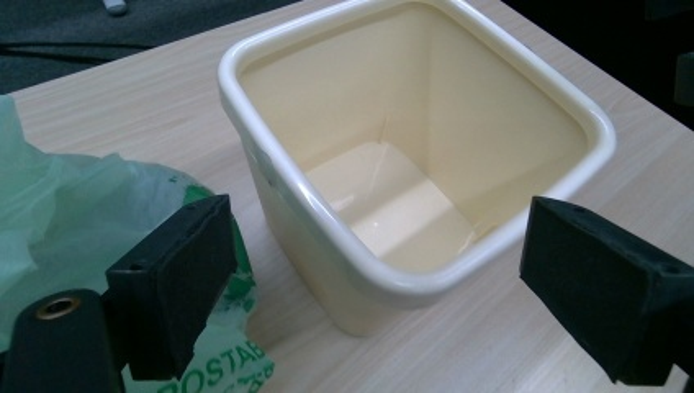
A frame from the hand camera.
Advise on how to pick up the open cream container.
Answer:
Grip it by one side of its rim, with one finger inside and one outside.
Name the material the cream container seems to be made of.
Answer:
Glossy plastic
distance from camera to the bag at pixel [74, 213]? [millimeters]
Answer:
150 millimetres.
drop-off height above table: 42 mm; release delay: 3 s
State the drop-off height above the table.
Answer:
The drop-off height above the table is 42 mm.
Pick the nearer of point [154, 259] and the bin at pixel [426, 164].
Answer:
Point [154, 259] is nearer.
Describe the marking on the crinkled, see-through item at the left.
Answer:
Green printed lettering
